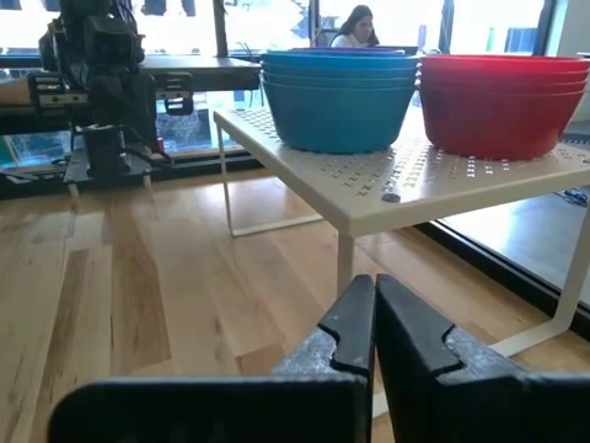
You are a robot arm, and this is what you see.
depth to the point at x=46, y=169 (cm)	73.7
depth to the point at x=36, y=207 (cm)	61.8
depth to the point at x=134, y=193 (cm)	65.9
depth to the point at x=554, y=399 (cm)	3.2
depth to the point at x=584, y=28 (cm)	333.8
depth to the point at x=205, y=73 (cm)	115.4
